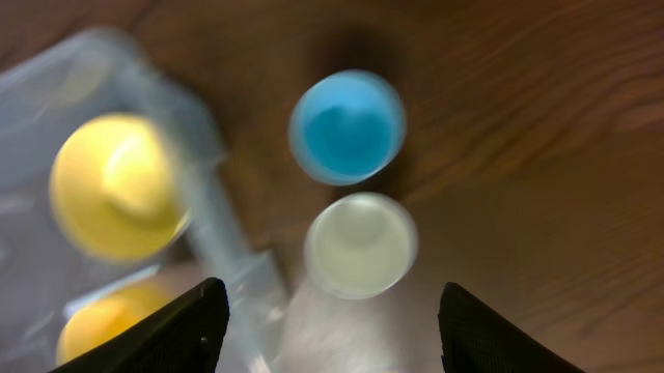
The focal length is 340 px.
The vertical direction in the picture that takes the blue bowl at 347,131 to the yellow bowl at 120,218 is down.
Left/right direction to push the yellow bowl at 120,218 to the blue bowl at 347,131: right.
